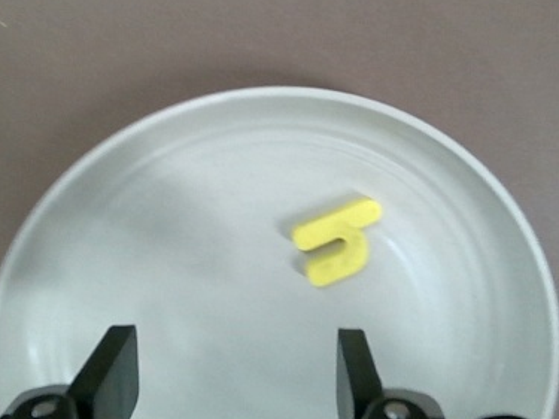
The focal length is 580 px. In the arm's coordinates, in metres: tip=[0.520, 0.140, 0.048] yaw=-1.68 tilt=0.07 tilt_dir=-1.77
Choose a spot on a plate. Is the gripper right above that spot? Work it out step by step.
Plate: pixel (160, 236)
Where the gripper would land: (238, 294)
Error right in the image ≈ -0.028 m
Error up in the image ≈ 0.023 m
Image right, in the arm's axes = (cos(yaw), sin(yaw)) = (cos(-1.68), sin(-1.68)) = (-0.109, -0.994)
Image up, in the arm's axes = (-sin(yaw), cos(yaw)) = (0.994, -0.109)
Move = error right × image right + error up × image up = -0.028 × (-0.109, -0.994) + 0.023 × (0.994, -0.109) = (0.026, 0.025) m
Goal = tip + move = (0.520, 0.140) + (0.026, 0.025) = (0.546, 0.165) m
Distance to move = √(0.026² + 0.025²) = 0.036 m
Lined up (within 0.02 m)? 0.036 ≥ 0.02, so no
